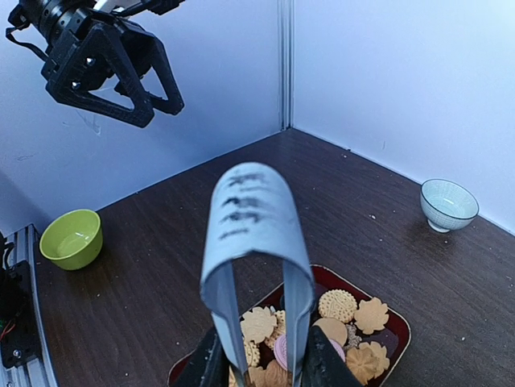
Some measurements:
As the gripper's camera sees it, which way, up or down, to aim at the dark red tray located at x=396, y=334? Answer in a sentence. In my own camera frame, to point at the dark red tray I have to go down.
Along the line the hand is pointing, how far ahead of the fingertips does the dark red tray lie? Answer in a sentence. Counting only the direction the gripper points, the dark red tray is ahead of the jaw tips by 11.0 cm.
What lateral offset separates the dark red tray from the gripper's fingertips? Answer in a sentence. Laterally, the dark red tray lies away from the gripper tips by 15.4 cm right.
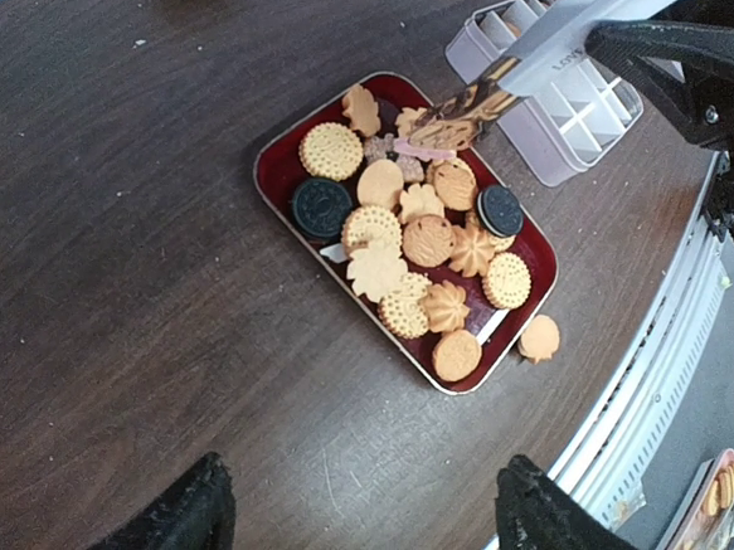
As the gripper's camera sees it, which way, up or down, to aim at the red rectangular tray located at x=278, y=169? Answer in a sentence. In my own camera frame, to point at the red rectangular tray located at x=278, y=169 I have to go up.
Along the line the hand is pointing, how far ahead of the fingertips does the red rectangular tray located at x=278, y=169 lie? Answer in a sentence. Counting only the direction the gripper points, the red rectangular tray located at x=278, y=169 is ahead of the jaw tips by 24.6 cm.
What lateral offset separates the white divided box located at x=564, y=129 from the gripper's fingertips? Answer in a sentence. Laterally, the white divided box lies away from the gripper tips by 18.9 cm right.
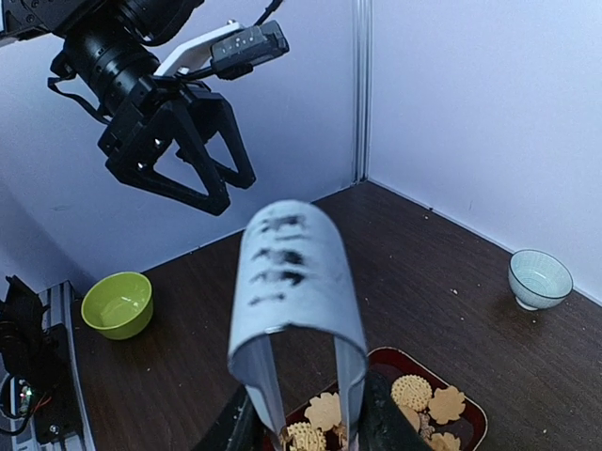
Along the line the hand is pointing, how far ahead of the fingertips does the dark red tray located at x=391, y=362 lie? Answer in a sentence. Counting only the direction the gripper points, the dark red tray is ahead of the jaw tips by 19.0 cm.
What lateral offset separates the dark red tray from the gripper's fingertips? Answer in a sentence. Laterally, the dark red tray lies away from the gripper tips by 10.0 cm right.
